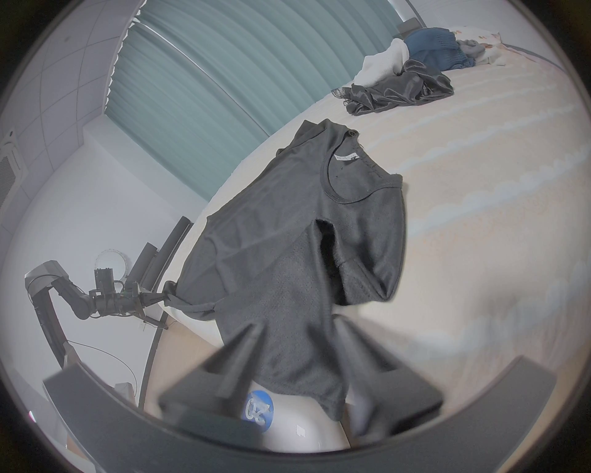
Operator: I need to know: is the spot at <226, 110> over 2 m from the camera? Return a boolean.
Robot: False
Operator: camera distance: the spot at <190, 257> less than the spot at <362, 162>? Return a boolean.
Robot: False
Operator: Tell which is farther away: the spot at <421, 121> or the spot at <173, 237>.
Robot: The spot at <173, 237>.
